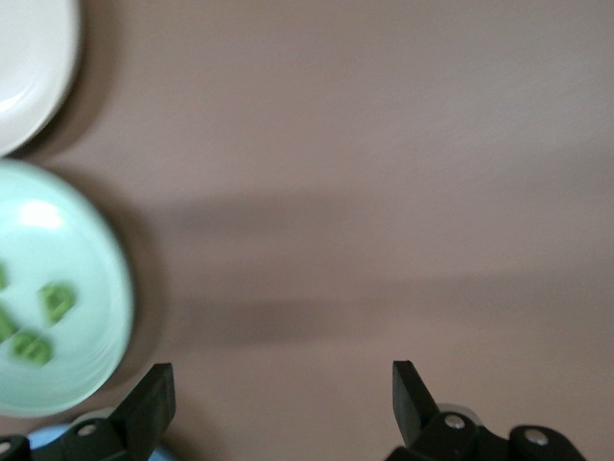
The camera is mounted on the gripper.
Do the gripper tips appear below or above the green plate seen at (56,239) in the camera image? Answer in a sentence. The gripper tips appear below the green plate seen at (56,239) in the camera image.
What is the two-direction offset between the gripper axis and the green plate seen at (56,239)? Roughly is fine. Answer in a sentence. The alignment correction needed for the green plate seen at (56,239) in the tool frame is 0.18 metres to the left and 0.04 metres up.
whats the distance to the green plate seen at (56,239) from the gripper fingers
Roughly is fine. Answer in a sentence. Distance from the claw tips to the green plate seen at (56,239) is estimated at 0.22 metres.
